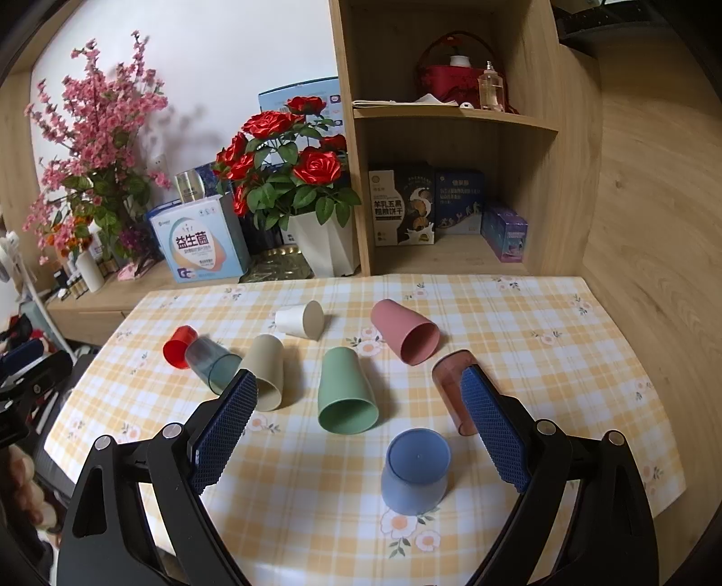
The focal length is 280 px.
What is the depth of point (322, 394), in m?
0.313
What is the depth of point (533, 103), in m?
0.419
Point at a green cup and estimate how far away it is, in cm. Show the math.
Location: (342, 363)
Edge pixels: (318, 390), (372, 390)
Size in the image = 372 - 318 = 54 px
Actual size ≈ 6.3 cm
Distance = focal length * actual size / size in the image = 280 * 6.3 / 54 = 32.7 cm
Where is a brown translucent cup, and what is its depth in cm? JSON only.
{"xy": [447, 371], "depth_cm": 32.2}
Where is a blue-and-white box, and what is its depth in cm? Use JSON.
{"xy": [199, 235], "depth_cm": 67.7}
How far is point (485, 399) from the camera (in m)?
0.088
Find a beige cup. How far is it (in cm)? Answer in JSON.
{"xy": [264, 359], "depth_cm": 36.5}
